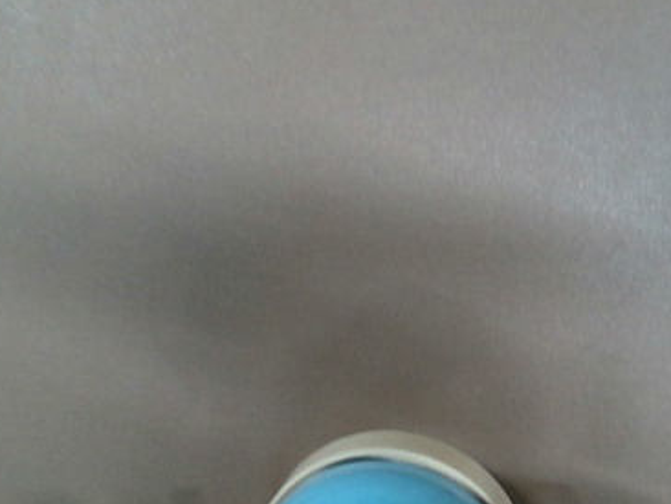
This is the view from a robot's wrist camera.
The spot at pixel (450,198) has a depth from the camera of 15.5 cm.
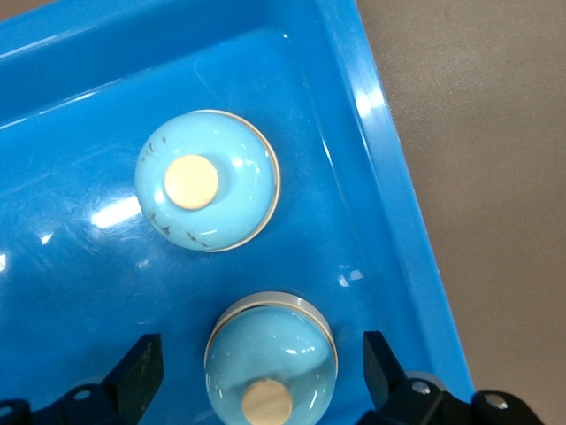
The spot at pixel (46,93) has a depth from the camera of 15.7 cm.
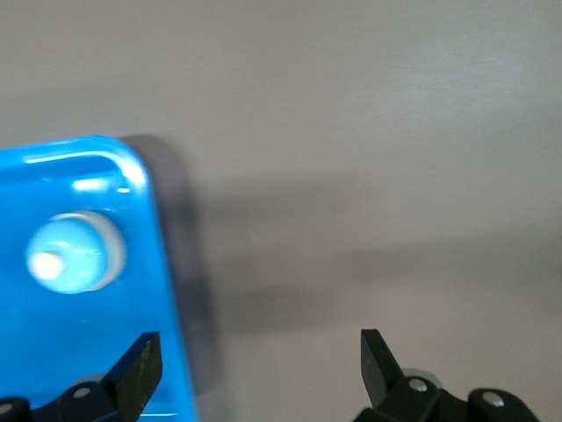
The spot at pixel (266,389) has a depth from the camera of 28.0 cm.
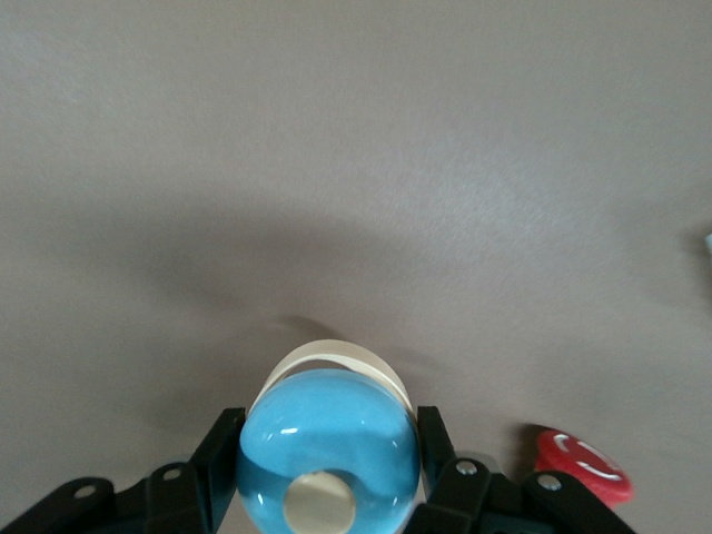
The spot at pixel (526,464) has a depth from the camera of 19.6 cm.
